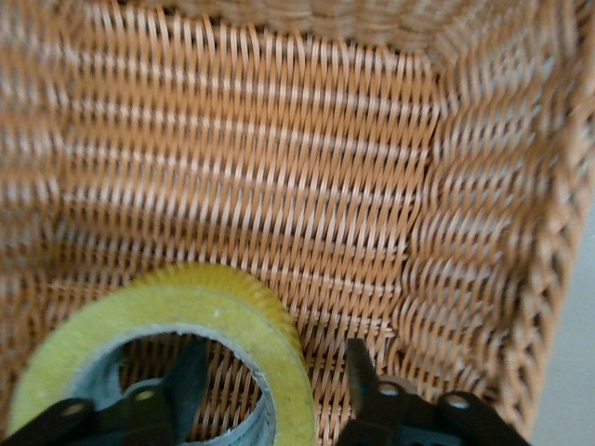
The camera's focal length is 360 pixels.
<question>how far to the basket located at column 381, row 157 from the fingertips
Measure in metres.</question>
<answer>Approximately 0.105 m.</answer>
<question>left or right of the jaws: the tape located at column 216, row 302</question>
<answer>Left.</answer>
<question>Which way in the onboard image, up or down, gets the tool pointing at the tape located at column 216, row 302?</question>
<answer>Up.</answer>
